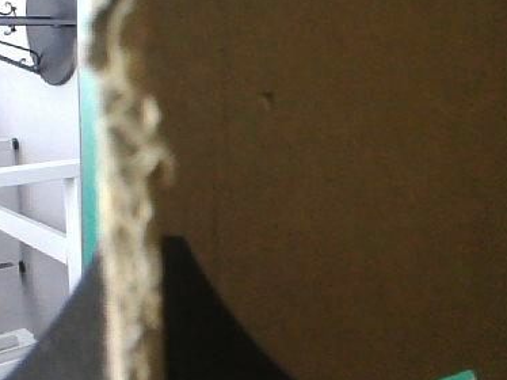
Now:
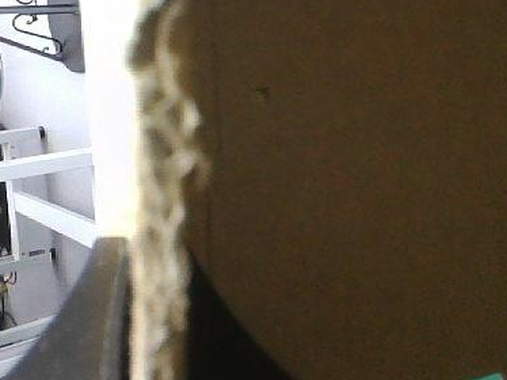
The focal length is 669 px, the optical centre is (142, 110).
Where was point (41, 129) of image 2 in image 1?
[14, 140]
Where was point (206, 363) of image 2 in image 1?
on the gripper
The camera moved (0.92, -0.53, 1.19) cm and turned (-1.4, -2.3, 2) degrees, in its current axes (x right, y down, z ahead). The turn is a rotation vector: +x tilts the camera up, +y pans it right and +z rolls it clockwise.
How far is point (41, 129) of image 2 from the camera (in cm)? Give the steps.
In image 1: (14, 140)
Lens distortion: small
With the camera's turn undone = (14, 140) rotated by (1.4, 2.3, -2) degrees = (43, 127)
Disparity in x = 43 − 41 = 2 px, too small to triangulate
Estimated depth ≈ 312.7 cm
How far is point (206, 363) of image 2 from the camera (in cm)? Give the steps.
In image 1: it moves with the camera, so can't triangulate
Estimated depth ≈ 7.8 cm
